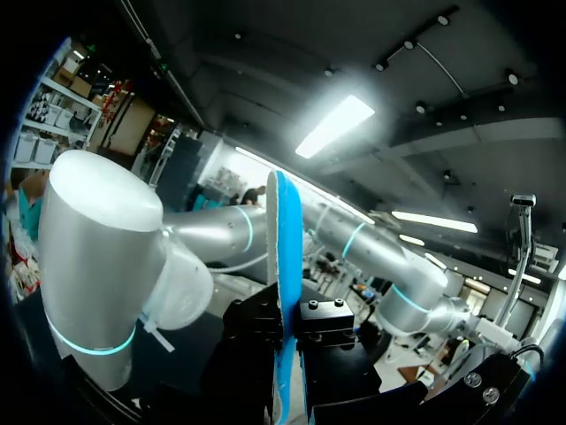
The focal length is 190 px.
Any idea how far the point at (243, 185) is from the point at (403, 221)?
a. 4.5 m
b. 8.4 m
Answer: a.
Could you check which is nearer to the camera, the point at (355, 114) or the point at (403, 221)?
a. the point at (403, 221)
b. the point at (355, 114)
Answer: b.
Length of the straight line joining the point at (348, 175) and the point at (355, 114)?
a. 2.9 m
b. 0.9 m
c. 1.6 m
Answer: a.
